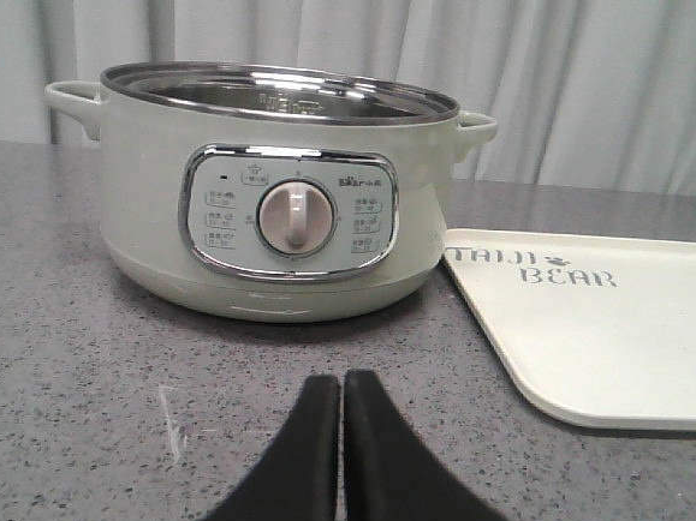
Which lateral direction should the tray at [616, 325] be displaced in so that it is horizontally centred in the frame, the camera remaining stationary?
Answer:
Left
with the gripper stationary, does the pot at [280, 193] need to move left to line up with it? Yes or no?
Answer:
No
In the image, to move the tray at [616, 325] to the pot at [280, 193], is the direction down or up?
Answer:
Up
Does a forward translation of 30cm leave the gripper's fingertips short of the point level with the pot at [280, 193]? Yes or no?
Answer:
No
